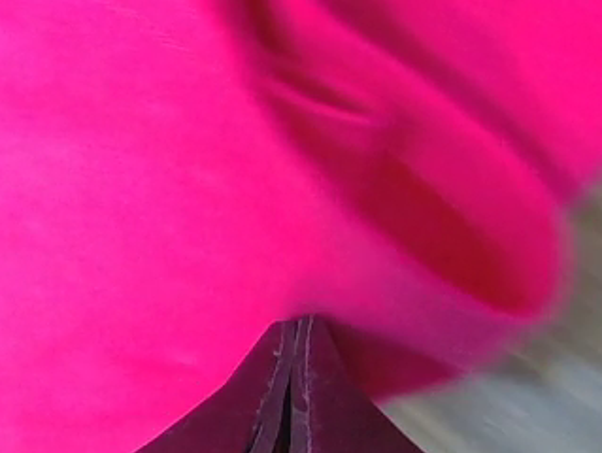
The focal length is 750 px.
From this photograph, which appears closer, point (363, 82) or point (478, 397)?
point (363, 82)

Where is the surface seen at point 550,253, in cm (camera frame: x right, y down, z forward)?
(4.5, 0.5, 13.4)

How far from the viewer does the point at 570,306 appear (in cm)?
14.0

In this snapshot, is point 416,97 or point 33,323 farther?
point 33,323

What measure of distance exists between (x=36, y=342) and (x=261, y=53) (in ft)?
0.308

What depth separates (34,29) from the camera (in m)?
0.151

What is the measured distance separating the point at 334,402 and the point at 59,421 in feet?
0.367

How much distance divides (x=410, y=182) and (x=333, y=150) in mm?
15

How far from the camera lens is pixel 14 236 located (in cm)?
17.5

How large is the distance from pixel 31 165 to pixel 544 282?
111 millimetres

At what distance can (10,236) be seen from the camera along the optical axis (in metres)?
0.175

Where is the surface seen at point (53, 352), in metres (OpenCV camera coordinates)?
(-0.059, 0.030, 0.180)

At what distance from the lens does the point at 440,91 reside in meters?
0.129

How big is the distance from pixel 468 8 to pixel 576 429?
8.5cm

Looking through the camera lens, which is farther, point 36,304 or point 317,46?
point 36,304

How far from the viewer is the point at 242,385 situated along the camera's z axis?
0.106m

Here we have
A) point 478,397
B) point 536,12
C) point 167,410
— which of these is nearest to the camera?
point 536,12

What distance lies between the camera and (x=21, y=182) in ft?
0.553

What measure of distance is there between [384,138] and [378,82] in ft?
0.033

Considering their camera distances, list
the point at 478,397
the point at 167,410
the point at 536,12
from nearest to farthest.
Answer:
the point at 536,12, the point at 478,397, the point at 167,410

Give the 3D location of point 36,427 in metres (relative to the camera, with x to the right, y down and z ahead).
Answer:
(-0.066, 0.051, 0.188)

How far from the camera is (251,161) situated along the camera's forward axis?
0.473ft

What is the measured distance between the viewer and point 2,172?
170 mm
